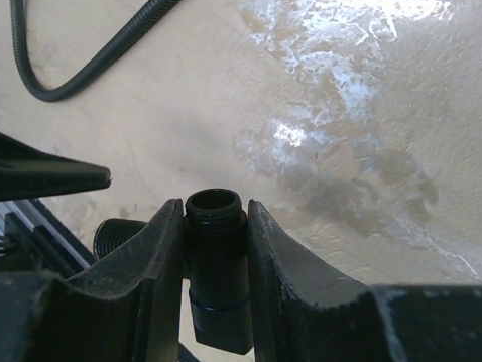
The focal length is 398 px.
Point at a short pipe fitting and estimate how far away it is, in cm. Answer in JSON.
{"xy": [215, 266], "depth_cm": 13.7}
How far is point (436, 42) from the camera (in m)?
0.18
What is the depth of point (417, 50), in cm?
18.3
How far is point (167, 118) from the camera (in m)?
0.31
